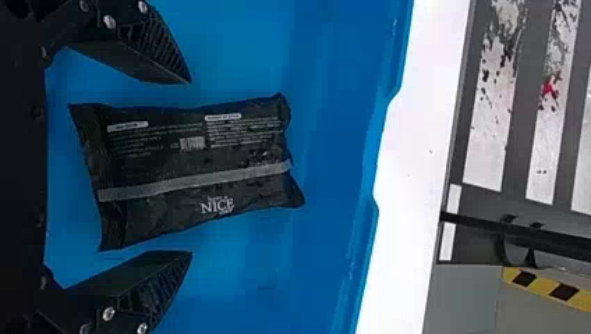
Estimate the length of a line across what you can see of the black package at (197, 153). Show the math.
True span ≈ 12.6 cm
Edges: (90, 177), (285, 134)
Span in the image = √((285 − 90)² + (177 − 134)²) = 200 px
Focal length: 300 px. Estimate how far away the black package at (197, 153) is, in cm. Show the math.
Distance from the camera = focal length × true span / span in the image = 300 × 12.6 / 200 = 18.9 cm
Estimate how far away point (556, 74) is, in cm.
217.2
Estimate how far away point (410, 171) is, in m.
0.344
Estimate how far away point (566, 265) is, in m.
2.275
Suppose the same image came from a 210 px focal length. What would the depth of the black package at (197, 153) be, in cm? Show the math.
Distance from the camera = focal length × true span / span in the image = 210 × 12.6 / 200 = 13.2 cm
